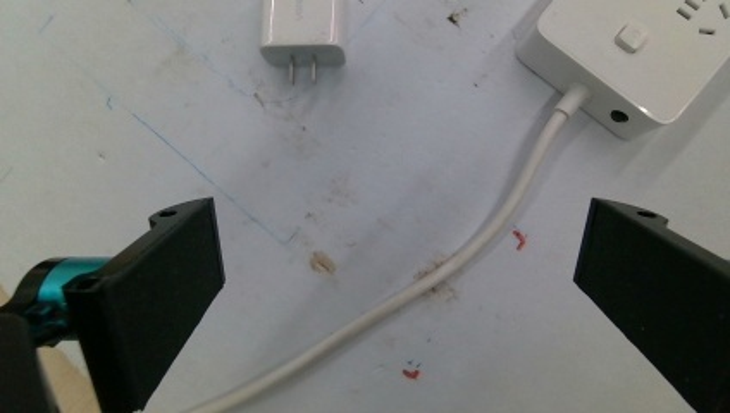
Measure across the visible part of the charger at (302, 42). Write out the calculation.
Real span ≈ 4.4 cm
Edge pixels: (262, 42), (341, 42)
Span in the image = 341 − 262 = 79 px
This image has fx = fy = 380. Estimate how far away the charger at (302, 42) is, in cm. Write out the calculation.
Distance = focal length × real span ÷ span in the image = 380 × 4.4 ÷ 79 = 21.2 cm
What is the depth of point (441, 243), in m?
0.212
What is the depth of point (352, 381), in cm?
20.8
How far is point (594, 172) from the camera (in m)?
0.212
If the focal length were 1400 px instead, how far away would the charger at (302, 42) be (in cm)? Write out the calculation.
Distance = focal length × real span ÷ span in the image = 1400 × 4.4 ÷ 79 = 78.0 cm
